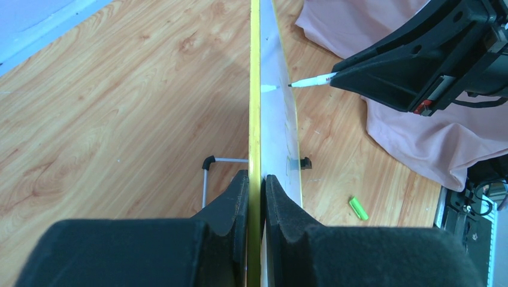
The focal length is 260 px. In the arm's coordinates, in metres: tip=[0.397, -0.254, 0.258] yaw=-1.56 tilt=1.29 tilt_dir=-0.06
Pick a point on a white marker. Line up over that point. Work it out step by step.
White marker: at (321, 80)
Going straight down, the gripper lands at: (257, 178)
Offset right in the picture ~ 0.078 m
Offset up in the picture ~ 0.127 m
Picture right, in the arm's axes = (cos(yaw), sin(yaw)) = (cos(-1.56), sin(-1.56)) = (0.011, -1.000)
Picture up, in the arm's axes = (-sin(yaw), cos(yaw)) = (1.000, 0.011)
Move = offset right * picture right + offset up * picture up = 0.078 * (0.011, -1.000) + 0.127 * (1.000, 0.011) = (0.128, -0.077) m
New position = tip + move = (0.397, -0.254) + (0.128, -0.077) = (0.525, -0.331) m
Distance to move = sqrt(0.128**2 + (-0.077)**2) = 0.149 m
Lined up already (within 0.02 m)? 0.149 >= 0.02, so no
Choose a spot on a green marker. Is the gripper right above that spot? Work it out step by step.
Green marker: at (355, 204)
Going straight down, the gripper lands at: (257, 178)
Offset right in the picture ~ 0.221 m
Offset up in the picture ~ 0.043 m (as if seen from straight overhead; perspective puts the point's pixel below the landing spot)
Picture right, in the arm's axes = (cos(yaw), sin(yaw)) = (cos(-1.56), sin(-1.56)) = (0.011, -1.000)
Picture up, in the arm's axes = (-sin(yaw), cos(yaw)) = (1.000, 0.011)
Move = offset right * picture right + offset up * picture up = 0.221 * (0.011, -1.000) + 0.043 * (1.000, 0.011) = (0.045, -0.221) m
New position = tip + move = (0.397, -0.254) + (0.045, -0.221) = (0.442, -0.475) m
Distance to move = sqrt(0.045**2 + (-0.221)**2) = 0.226 m
Lined up (within 0.02 m)? 0.226 >= 0.02, so no
